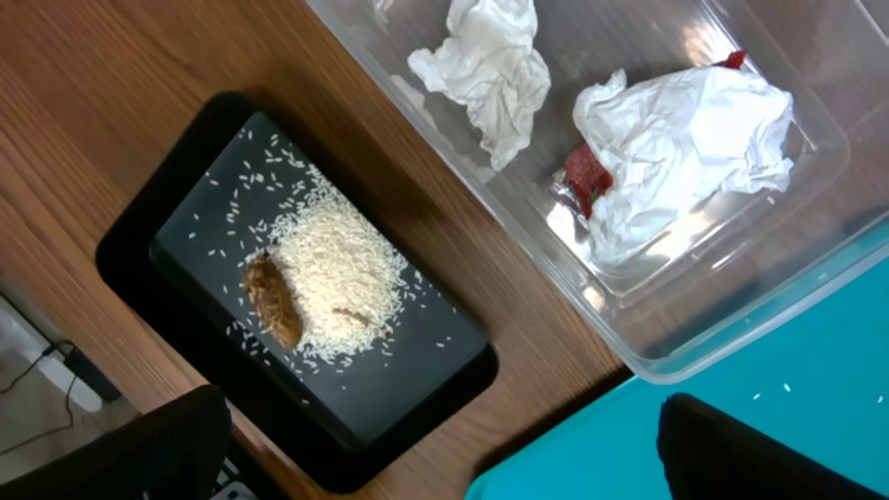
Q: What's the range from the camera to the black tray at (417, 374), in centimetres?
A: ~36.3 centimetres
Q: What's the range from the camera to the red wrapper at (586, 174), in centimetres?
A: ~27.5 centimetres
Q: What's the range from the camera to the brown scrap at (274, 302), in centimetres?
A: ~34.4 centimetres
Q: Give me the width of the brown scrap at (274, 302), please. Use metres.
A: ~0.027 metres
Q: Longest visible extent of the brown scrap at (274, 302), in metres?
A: ~0.073 metres
